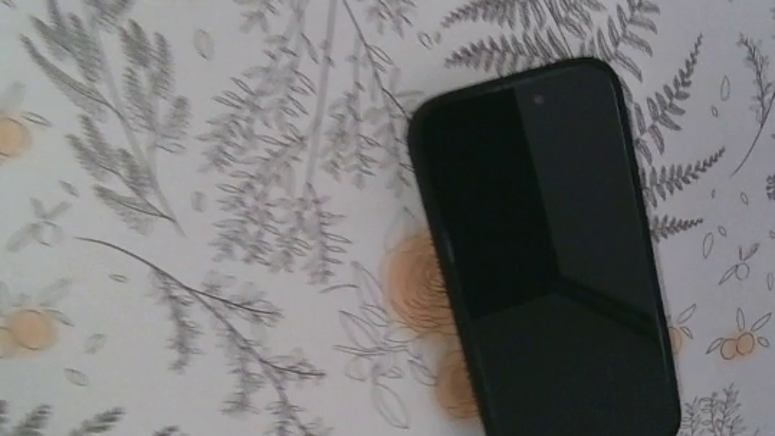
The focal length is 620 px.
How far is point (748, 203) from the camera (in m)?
0.243
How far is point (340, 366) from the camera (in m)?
0.213
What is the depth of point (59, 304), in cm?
18.7
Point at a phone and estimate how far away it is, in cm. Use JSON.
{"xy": [519, 140], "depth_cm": 20.4}
